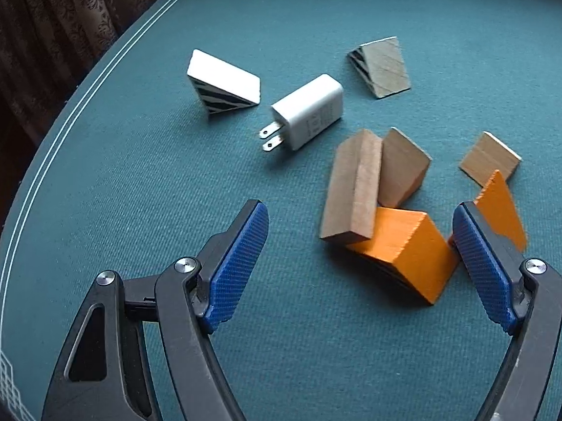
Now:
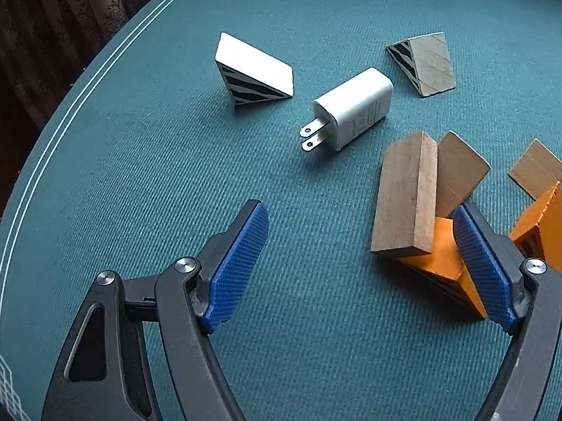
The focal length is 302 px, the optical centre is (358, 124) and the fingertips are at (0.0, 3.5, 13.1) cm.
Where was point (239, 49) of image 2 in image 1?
[210, 63]
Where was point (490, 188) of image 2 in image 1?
[440, 180]
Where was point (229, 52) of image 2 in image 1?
[200, 66]
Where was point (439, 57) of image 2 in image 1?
[392, 60]
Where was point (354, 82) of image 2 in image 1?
[306, 88]
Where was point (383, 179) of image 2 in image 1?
[333, 174]
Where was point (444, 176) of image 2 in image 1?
[387, 169]
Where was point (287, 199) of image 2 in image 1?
[250, 194]
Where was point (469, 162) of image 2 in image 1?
[410, 156]
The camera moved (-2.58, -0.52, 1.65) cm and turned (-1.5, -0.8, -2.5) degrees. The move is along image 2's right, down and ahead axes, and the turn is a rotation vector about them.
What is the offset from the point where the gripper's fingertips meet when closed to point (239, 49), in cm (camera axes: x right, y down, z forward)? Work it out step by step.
Match in image 1: (210, 63)
Lens distortion: too large to triangulate
Estimated depth ≈ 18.1 cm
Right of the camera ≈ -7.7 cm
Down from the camera ≈ -4.9 cm
Offset = (right, down, depth) - fingertips = (-7.7, -4.9, 18.1) - (0.0, 3.5, 13.1) = (-7.7, -8.4, 5.0) cm
Between the fingers? no
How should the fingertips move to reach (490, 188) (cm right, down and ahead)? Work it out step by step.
Match in image 1: (440, 180)
Lens distortion: too large to triangulate
Estimated depth ≈ 16.1 cm
Right of the camera ≈ 7.7 cm
Down from the camera ≈ 3.7 cm
Offset = (right, down, depth) - fingertips = (7.7, 3.7, 16.1) - (0.0, 3.5, 13.1) = (7.7, 0.2, 3.0) cm
Between the fingers? no
